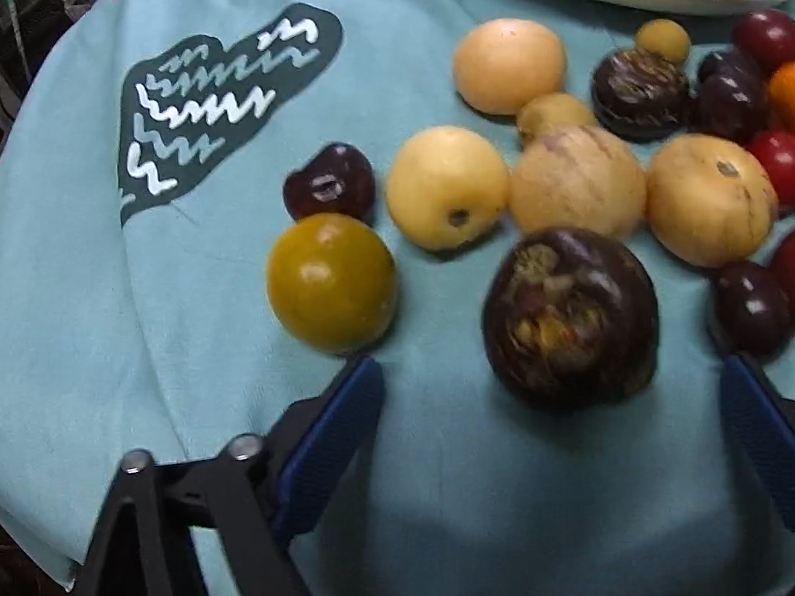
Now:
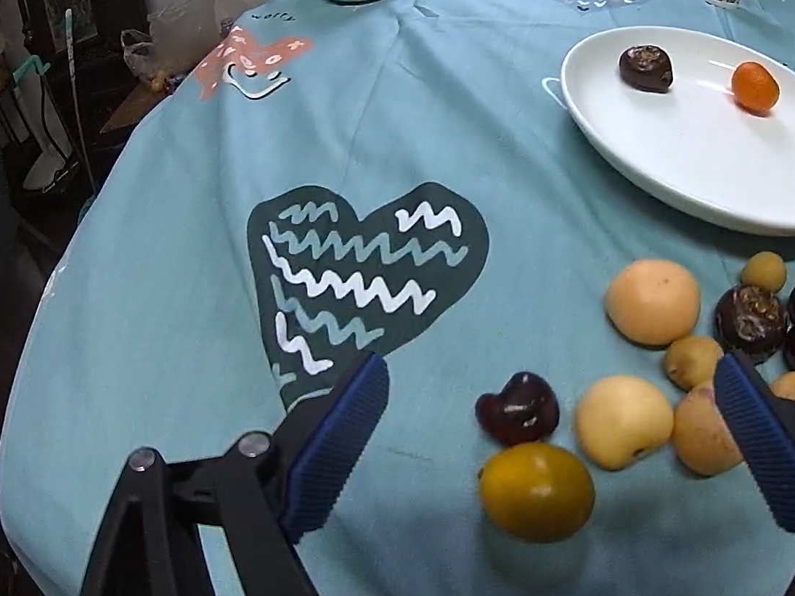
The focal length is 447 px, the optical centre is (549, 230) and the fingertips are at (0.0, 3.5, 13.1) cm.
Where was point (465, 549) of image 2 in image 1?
[262, 358]
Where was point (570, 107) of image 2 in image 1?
out of view
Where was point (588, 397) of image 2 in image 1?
[399, 156]
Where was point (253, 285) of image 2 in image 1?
[118, 126]
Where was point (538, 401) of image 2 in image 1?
[344, 170]
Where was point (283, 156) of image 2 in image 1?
[174, 21]
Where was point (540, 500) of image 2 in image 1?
[313, 283]
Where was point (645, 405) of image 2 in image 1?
[462, 156]
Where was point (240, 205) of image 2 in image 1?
[125, 67]
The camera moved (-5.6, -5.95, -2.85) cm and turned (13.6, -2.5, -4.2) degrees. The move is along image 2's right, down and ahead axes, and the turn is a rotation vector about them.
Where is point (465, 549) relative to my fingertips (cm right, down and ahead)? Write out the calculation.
In image 1: (262, 358)
Lens distortion: too large to triangulate
Estimated depth ≈ 13.6 cm
Right of the camera ≈ -3.2 cm
Down from the camera ≈ 12.1 cm
From the fingertips = (right, down, depth) - fingertips = (-3.2, 12.1, 13.6) - (0.0, 3.5, 13.1) = (-3.2, 8.6, 0.5) cm
Between the fingers? no
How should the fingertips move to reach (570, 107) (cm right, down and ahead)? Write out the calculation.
In image 1: out of view, so can't triangulate
Estimated depth ≈ 27.4 cm
Right of the camera ≈ 1.3 cm
Down from the camera ≈ -7.8 cm
From the fingertips = (right, down, depth) - fingertips = (1.3, -7.8, 27.4) - (0.0, 3.5, 13.1) = (1.3, -11.3, 14.3) cm
Between the fingers? no
